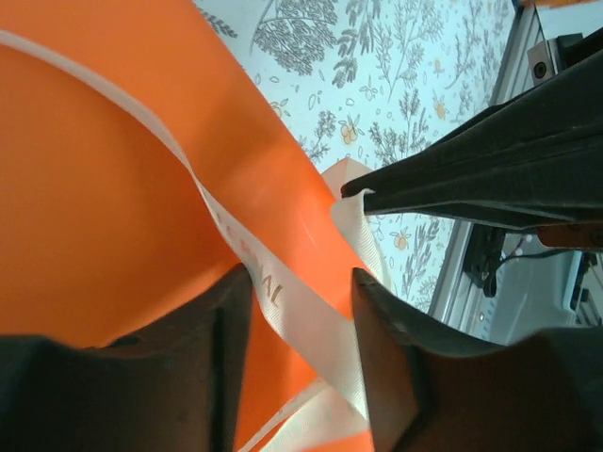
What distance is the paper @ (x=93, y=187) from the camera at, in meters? 0.122 meters
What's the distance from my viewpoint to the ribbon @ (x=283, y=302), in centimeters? 12.9 centimeters
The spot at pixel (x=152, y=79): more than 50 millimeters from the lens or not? yes
